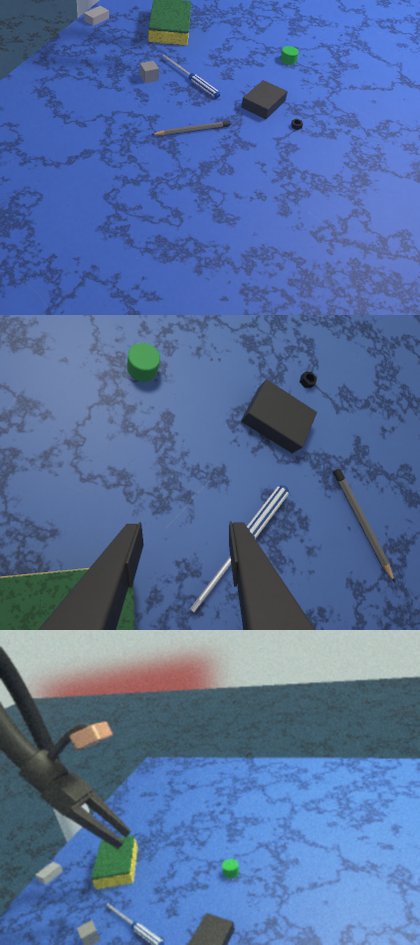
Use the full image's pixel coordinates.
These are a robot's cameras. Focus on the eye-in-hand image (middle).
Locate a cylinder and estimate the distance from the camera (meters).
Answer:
(142, 362), 0.280 meters

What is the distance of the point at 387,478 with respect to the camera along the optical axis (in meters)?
0.36

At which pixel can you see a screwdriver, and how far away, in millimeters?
(255,528), 282 millimeters

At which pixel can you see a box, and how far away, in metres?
(280, 416), 0.310 metres

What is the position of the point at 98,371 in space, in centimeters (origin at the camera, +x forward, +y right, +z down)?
(28.8, -10.5, -9.5)

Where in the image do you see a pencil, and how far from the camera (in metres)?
(363,522), 0.325 metres

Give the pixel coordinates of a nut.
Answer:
[306, 381]

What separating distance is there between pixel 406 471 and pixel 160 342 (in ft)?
1.02

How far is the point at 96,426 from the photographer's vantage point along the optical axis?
0.900 feet

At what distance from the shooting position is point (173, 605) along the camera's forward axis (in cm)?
25.8

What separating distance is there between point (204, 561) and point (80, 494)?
0.391 feet

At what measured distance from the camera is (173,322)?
32.6cm

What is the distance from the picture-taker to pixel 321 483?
1.084 ft

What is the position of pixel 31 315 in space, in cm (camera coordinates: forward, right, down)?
(28.2, -16.6, -14.6)

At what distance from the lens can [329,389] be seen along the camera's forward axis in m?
0.37

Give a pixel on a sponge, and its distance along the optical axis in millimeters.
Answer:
[18,611], 200 millimeters

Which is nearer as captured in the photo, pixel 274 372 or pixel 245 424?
pixel 245 424

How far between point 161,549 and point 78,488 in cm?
8.6

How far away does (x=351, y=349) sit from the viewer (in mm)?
395

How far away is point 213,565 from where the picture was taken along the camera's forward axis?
275 millimetres

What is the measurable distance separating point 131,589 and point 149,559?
0.04 meters

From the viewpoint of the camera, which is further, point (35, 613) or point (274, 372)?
point (274, 372)
